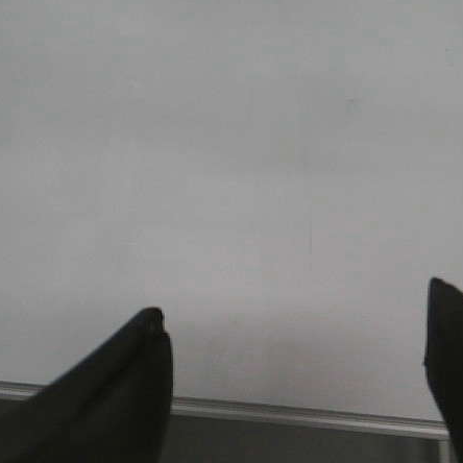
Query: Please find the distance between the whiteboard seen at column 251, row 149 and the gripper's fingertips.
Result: 200 mm.
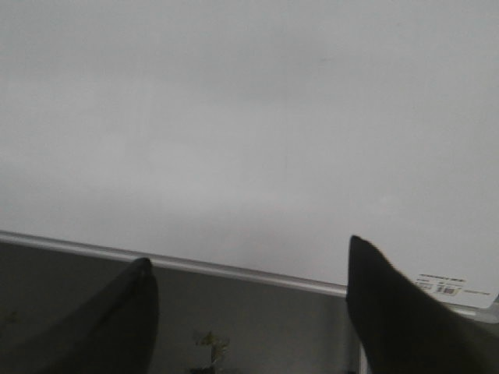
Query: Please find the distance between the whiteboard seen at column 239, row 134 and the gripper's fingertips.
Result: 226 mm.
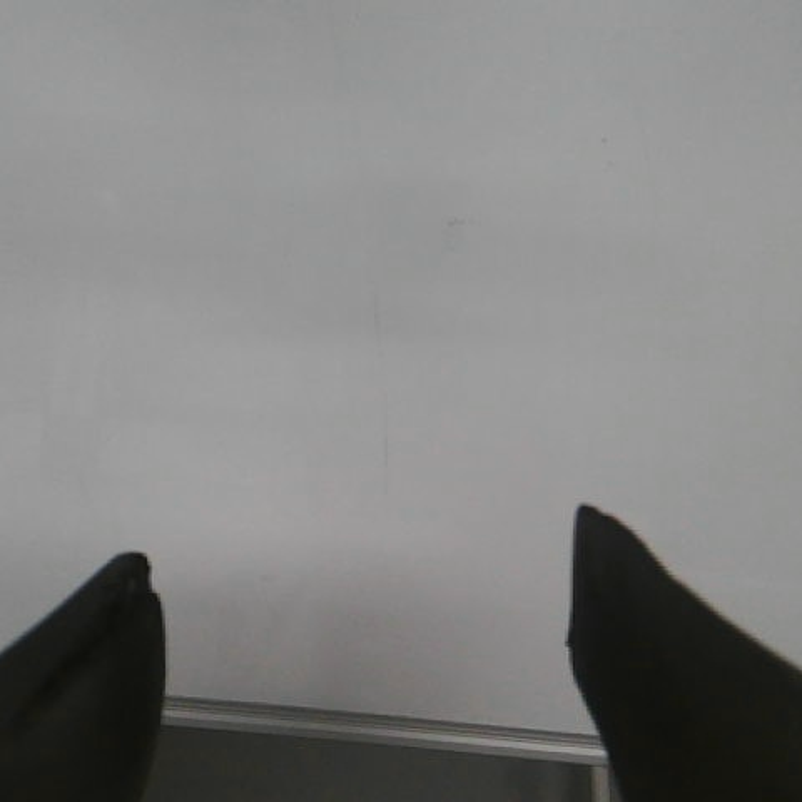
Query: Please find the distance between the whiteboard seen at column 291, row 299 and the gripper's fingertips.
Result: 200 mm.
